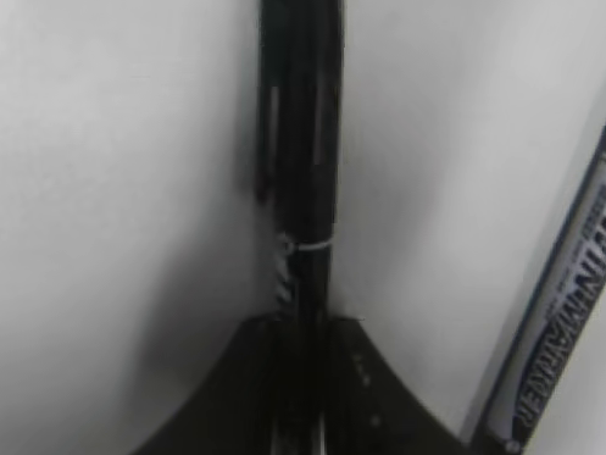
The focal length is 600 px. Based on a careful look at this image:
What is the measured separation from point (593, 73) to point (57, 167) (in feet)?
0.33

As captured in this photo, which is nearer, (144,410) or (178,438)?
(178,438)

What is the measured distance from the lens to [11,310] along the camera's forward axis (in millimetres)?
108

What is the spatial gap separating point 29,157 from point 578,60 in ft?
0.33

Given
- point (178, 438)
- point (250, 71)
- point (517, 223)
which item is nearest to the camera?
point (178, 438)

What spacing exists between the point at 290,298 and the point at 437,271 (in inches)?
1.32

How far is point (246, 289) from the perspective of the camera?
4.59 inches

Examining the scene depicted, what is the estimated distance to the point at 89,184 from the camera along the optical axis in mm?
104

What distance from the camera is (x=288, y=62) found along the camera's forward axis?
0.310ft

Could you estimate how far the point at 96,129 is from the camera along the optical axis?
0.10 meters

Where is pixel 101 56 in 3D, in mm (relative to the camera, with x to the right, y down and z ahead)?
(-33, -28, 97)

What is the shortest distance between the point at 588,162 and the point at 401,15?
0.164ft

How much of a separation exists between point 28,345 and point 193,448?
0.172ft

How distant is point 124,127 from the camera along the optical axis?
10.2 cm

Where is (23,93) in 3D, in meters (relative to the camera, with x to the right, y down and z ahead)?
(-0.046, -0.022, 0.097)

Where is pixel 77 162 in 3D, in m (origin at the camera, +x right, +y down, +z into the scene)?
(-0.039, -0.011, 0.102)

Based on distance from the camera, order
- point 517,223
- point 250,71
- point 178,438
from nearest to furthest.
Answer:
point 178,438 → point 250,71 → point 517,223

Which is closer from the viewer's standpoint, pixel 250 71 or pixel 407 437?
pixel 407 437

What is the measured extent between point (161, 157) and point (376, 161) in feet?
0.13

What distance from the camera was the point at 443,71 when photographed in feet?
0.36

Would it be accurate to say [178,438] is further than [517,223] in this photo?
No

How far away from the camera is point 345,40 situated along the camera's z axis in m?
0.10

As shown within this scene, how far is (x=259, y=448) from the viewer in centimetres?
9.4
